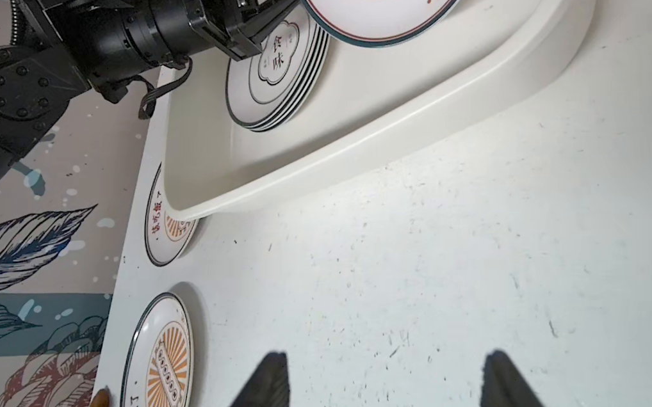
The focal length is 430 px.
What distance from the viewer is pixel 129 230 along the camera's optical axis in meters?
0.798

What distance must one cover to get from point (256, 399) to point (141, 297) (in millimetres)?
666

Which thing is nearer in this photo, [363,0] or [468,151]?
[468,151]

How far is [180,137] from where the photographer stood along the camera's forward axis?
51.4cm

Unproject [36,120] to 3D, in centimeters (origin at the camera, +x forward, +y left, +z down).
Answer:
(32.6, 19.9, -5.7)

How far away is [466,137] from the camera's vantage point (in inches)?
12.11

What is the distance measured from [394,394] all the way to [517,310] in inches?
4.42

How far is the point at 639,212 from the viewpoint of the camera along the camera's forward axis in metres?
0.218

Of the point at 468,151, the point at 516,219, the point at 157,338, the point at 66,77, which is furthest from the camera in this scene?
the point at 157,338

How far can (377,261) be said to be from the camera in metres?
0.359

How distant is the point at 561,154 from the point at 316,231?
0.235 metres

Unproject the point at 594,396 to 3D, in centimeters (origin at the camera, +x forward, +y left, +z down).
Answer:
(23.0, -14.3, 9.4)

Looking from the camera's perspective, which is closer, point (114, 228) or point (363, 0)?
point (363, 0)

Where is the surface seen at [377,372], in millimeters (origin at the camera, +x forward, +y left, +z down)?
(344, -41, 115)

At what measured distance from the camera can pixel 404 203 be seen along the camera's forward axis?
0.345 metres

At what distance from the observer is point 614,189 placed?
228mm

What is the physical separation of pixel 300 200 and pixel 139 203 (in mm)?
447

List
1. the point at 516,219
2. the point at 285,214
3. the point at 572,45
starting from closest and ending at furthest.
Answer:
1. the point at 572,45
2. the point at 516,219
3. the point at 285,214

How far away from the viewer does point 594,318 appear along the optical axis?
0.762ft

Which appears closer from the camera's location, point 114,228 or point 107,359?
point 107,359

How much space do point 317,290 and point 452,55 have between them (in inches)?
8.91

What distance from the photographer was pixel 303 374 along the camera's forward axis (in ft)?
1.333

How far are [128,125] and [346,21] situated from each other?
673 mm
